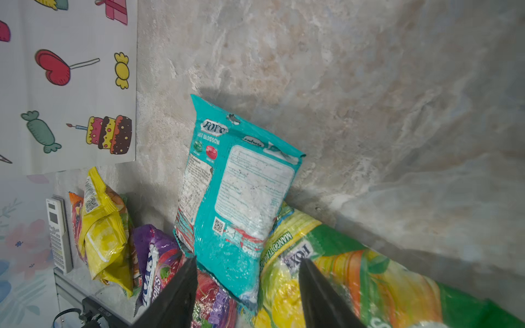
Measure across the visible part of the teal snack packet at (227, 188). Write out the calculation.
Physical size ≈ 13.5 cm
Endpoints: (202, 266), (249, 122)
Size in pixels = sqrt((249 - 202)^2 + (266 - 122)^2) = 151 px
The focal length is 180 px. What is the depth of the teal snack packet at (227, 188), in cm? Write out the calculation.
Depth = focal length * physical size / size in pixels = 180 * 13.5 / 151 = 16.1 cm
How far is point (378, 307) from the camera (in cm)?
10.8
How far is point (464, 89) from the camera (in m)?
0.11
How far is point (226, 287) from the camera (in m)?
0.17
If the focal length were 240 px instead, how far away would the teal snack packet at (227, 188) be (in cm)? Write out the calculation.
Depth = focal length * physical size / size in pixels = 240 * 13.5 / 151 = 21.5 cm
